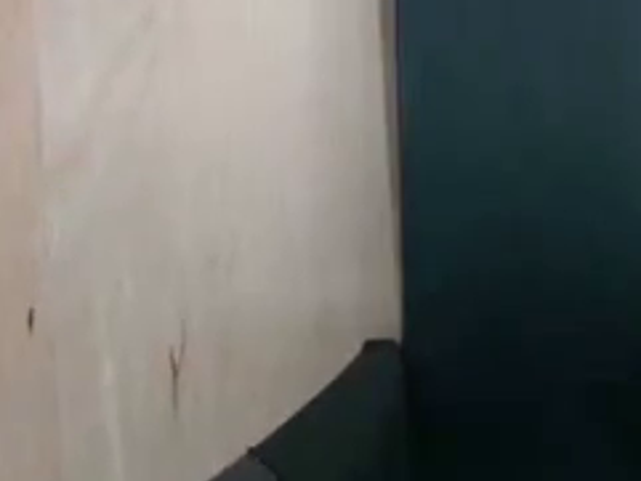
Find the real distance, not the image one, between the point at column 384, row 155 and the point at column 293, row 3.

2.1cm.

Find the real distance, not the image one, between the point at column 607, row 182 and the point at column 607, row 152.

0.3cm.

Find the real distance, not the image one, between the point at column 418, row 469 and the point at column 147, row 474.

3.3cm.

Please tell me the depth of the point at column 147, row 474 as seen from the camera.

11.1cm.

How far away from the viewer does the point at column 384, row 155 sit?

10.3cm.

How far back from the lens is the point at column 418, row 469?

10.2cm.

